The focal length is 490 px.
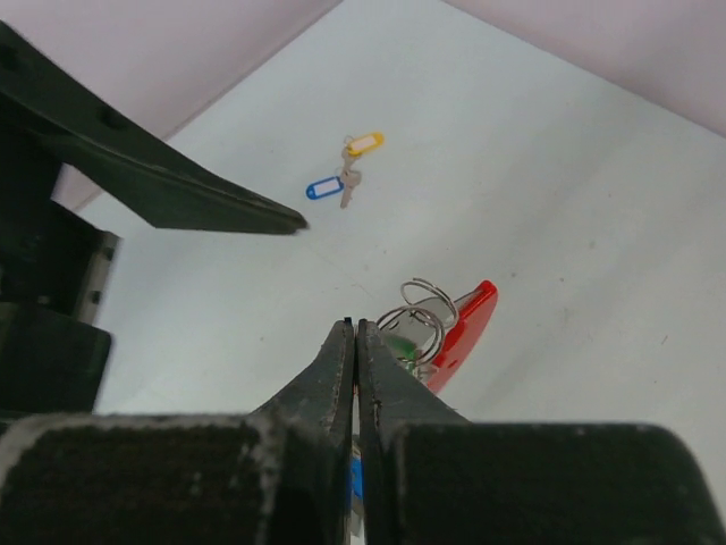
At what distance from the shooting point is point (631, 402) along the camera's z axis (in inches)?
16.92

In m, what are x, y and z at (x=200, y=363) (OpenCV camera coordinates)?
(-0.176, 0.099, 0.525)

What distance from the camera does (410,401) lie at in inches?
3.33

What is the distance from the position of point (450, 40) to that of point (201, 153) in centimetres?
37.3

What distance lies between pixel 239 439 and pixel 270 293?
52.2 centimetres

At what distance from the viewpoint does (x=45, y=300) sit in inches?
7.31

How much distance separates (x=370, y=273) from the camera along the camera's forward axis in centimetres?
53.3

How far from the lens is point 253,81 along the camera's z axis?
0.70m

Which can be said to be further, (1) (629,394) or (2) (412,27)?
(2) (412,27)

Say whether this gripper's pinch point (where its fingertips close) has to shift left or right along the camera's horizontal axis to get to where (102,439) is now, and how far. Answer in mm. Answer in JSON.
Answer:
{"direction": "left", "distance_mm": 16}

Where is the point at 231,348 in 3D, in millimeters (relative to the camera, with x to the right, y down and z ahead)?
(-142, 81, 525)

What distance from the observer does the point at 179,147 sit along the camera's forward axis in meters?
0.68

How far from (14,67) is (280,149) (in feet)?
1.64

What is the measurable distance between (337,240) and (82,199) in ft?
1.33

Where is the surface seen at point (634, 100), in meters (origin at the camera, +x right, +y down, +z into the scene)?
(0.316, -0.200, 0.566)

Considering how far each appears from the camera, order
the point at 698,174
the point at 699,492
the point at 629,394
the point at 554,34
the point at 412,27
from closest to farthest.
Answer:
the point at 699,492
the point at 629,394
the point at 698,174
the point at 554,34
the point at 412,27

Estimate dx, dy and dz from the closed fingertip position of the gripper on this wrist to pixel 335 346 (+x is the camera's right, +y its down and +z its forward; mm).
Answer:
(-5, 0, -34)

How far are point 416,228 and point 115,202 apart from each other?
0.41 metres

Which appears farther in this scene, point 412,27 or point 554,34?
point 412,27

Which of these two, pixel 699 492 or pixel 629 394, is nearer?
pixel 699 492

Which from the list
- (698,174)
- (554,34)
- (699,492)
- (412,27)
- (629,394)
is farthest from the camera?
(412,27)

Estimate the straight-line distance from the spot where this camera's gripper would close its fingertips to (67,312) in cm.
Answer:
12.4

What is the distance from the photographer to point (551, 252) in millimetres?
505

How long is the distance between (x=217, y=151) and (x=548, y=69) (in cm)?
44.1

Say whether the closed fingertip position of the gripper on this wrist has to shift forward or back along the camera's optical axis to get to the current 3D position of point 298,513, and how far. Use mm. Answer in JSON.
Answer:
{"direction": "back", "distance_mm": 113}

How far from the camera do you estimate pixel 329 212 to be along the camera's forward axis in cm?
57.9

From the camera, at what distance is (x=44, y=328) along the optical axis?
17.2 cm
